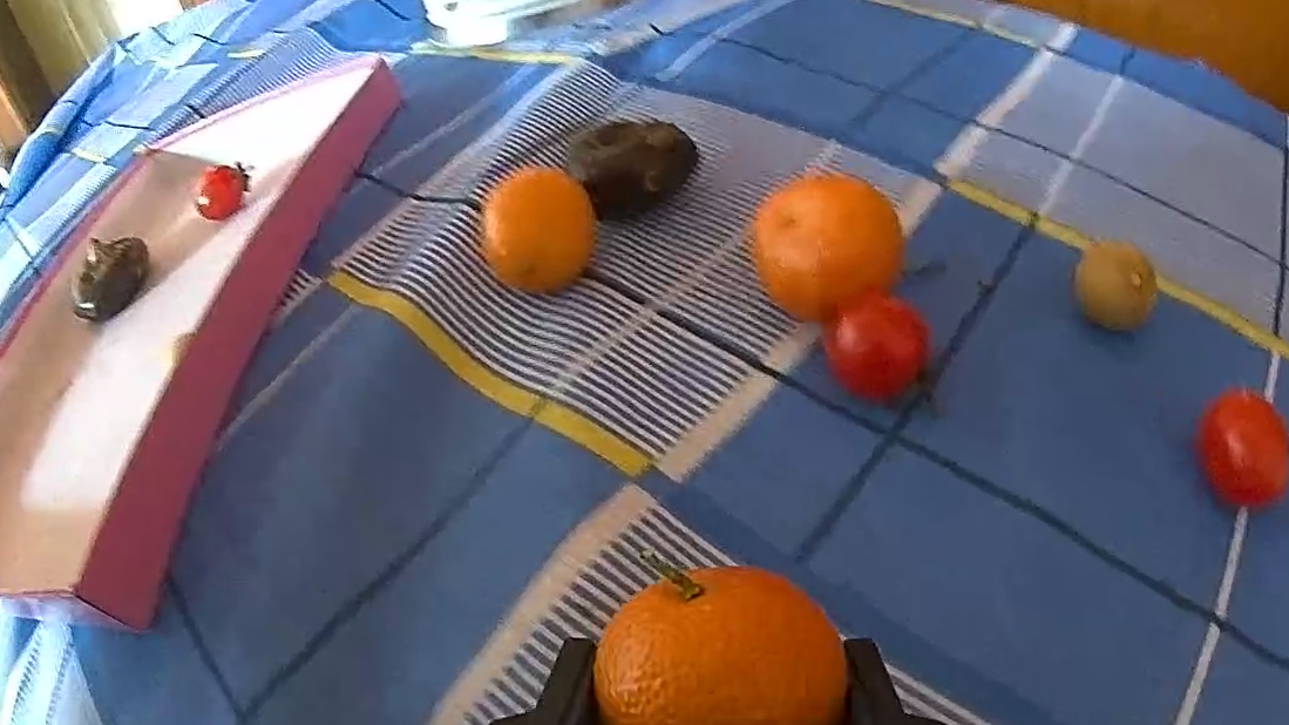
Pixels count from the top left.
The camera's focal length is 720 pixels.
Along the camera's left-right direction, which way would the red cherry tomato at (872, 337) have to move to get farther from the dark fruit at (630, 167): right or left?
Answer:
right
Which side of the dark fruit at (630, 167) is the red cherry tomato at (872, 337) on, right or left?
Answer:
right
